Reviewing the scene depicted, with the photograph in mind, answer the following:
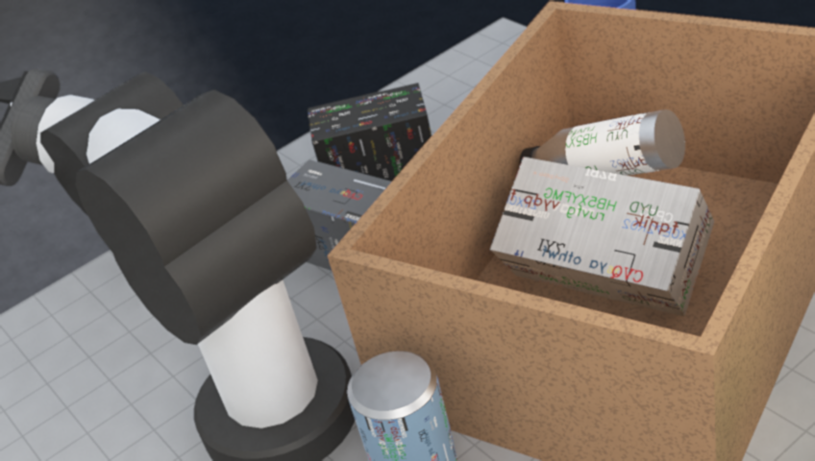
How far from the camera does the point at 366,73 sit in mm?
2991

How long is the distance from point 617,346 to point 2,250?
2.234m

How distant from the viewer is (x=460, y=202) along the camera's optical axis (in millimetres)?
981

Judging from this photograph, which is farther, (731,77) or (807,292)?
(731,77)

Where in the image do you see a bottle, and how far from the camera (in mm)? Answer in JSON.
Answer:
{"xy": [618, 145], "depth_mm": 959}

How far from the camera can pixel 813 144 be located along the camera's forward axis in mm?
834

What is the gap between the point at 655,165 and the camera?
94.9 centimetres

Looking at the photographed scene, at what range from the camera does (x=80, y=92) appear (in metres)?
3.217

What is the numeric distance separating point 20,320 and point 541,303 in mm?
615

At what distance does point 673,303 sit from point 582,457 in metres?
0.168

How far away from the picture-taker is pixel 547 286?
1014 mm

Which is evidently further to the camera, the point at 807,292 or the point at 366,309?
the point at 807,292

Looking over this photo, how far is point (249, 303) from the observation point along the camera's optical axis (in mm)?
823

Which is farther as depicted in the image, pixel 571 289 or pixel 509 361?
pixel 571 289

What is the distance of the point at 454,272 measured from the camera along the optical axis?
3.270ft

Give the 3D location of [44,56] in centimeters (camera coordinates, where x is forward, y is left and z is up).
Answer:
(344.9, 113.7, 54.7)

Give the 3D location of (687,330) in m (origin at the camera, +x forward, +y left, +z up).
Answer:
(0.938, -0.239, -0.086)

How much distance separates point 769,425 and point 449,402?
9.77 inches
